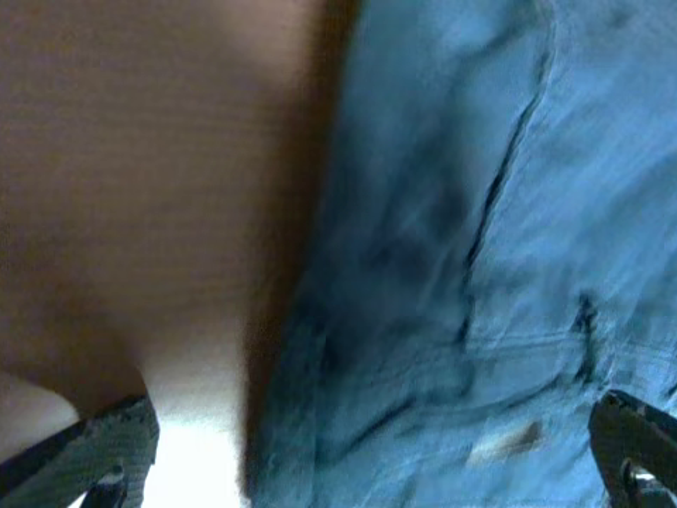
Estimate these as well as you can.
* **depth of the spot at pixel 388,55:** 12.4 centimeters
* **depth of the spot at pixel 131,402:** 9.1 centimeters
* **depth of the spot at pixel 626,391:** 21.4 centimeters
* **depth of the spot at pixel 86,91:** 9.2 centimeters
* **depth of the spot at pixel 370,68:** 12.3 centimeters
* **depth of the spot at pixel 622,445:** 7.9 centimeters
